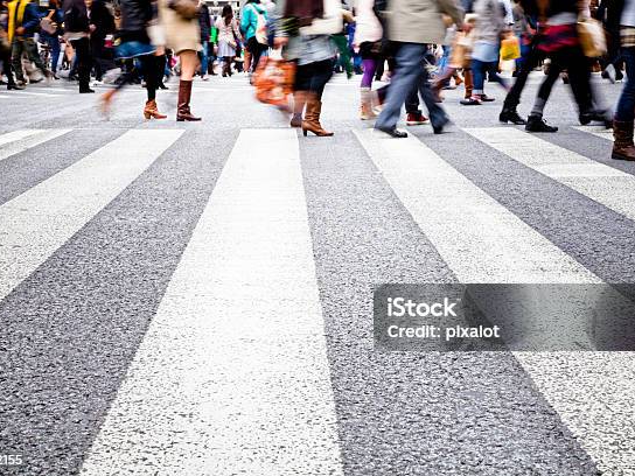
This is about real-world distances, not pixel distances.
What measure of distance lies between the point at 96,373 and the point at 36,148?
6.12 m

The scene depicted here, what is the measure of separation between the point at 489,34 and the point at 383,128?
14.2ft

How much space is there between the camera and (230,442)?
2.33 metres

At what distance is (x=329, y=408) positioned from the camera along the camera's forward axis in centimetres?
253

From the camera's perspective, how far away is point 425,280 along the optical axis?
3807mm

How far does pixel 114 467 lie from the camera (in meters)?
2.18

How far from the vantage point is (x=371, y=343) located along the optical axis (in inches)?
121

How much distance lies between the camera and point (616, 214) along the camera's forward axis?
17.1ft

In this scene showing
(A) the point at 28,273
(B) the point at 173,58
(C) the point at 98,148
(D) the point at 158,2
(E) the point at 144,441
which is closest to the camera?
(E) the point at 144,441

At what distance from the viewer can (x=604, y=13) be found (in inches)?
551

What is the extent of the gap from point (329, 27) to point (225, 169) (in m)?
2.61

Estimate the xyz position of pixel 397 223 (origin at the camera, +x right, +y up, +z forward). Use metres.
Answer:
(0.42, 0.08, 4.99)

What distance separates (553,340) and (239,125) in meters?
7.81

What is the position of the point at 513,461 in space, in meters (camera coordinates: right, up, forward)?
(0.46, -0.52, 2.21)

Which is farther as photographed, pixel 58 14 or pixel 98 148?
pixel 58 14

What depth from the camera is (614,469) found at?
2.15 m

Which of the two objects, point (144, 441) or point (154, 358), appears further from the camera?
point (154, 358)

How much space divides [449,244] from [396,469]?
239cm

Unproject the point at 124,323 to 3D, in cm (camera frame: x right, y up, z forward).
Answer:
(-68, -30, 330)

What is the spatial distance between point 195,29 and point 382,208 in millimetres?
5987

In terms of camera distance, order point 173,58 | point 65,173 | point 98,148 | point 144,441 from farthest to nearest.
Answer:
point 173,58
point 98,148
point 65,173
point 144,441

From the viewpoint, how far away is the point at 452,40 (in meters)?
11.7

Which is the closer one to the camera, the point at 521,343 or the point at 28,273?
the point at 521,343
